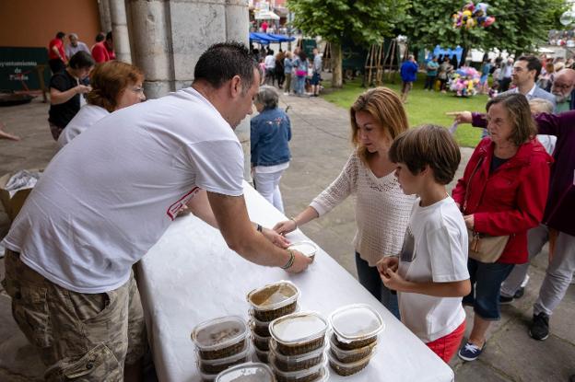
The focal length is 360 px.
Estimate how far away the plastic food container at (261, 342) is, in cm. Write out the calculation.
Edge pixels: (252, 332), (268, 351)
Physical size ≈ 9.4 cm
Size in pixels = √((268 − 252)² + (351 − 332)²) = 25 px
Distance = focal length × physical size / size in pixels = 360 × 9.4 / 25 = 135.4 cm
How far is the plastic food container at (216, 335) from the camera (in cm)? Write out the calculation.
Edge pixels: (190, 336), (249, 336)
Physical size ≈ 21.9 cm
Size in pixels = 249 − 190 = 59 px
Distance = focal length × physical size / size in pixels = 360 × 21.9 / 59 = 133.6 cm
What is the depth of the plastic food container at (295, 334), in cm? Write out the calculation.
Edge pixels: (268, 329), (327, 329)
Physical size ≈ 20.7 cm
Size in pixels = 327 − 268 = 59 px
Distance = focal length × physical size / size in pixels = 360 × 20.7 / 59 = 126.3 cm
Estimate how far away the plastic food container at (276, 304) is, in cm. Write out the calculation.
Edge pixels: (249, 311), (299, 292)
Physical size ≈ 22.0 cm
Size in pixels = √((299 − 249)² + (311 − 292)²) = 53 px
Distance = focal length × physical size / size in pixels = 360 × 22.0 / 53 = 149.4 cm
